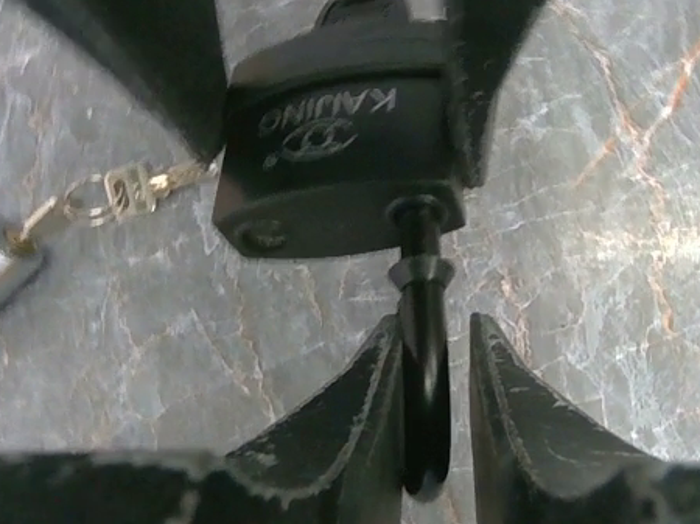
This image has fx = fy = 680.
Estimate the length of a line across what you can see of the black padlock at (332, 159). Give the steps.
Actual span ≈ 5.6 cm
Edge pixels: (316, 23), (344, 255)
Span in the image = √((344 − 316)² + (255 − 23)²) = 234 px
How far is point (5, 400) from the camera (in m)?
0.237
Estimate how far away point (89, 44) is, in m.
0.113
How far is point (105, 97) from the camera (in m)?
0.256
